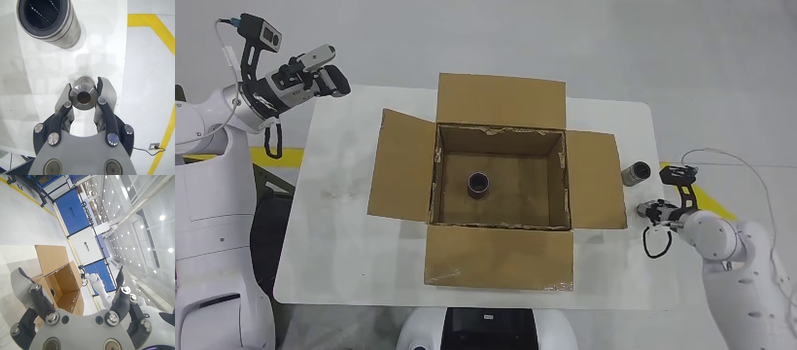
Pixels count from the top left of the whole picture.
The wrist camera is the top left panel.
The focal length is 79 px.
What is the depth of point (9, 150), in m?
0.249
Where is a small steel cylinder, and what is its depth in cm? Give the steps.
Location: (84, 97)
Endpoints: (70, 97), (96, 90)
Span in pixels = √((96 - 70)² + (97 - 90)²) = 27 px
Actual span ≈ 3.4 cm
Distance from the camera = focal length × actual span / span in pixels = 79 × 3.4 / 27 = 9.9 cm
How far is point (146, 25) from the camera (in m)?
0.579
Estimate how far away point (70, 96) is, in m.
0.100
